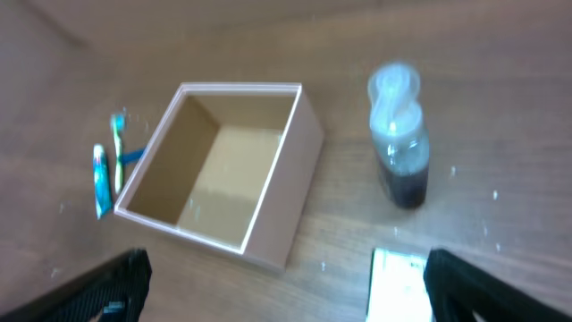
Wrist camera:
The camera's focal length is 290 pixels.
What's nearer the camera in this picture, the spot at pixel x=453, y=228 or the spot at pixel x=214, y=169?
a) the spot at pixel x=453, y=228
b) the spot at pixel x=214, y=169
a) the spot at pixel x=453, y=228
depth from camera for the spot at pixel x=391, y=64
a) 42 cm
b) 27 cm
a) 42 cm
Which one's further back, the spot at pixel x=432, y=123 or the spot at pixel x=266, y=257?
a) the spot at pixel x=266, y=257
b) the spot at pixel x=432, y=123
b) the spot at pixel x=432, y=123
camera distance: the spot at pixel x=479, y=145 less than the spot at pixel x=206, y=215?
a) Yes
b) No
a) Yes
Estimate the distance that separates the spot at pixel x=206, y=215 and the spot at pixel x=432, y=123.
a) 32 cm
b) 55 cm
c) 18 cm
a) 32 cm
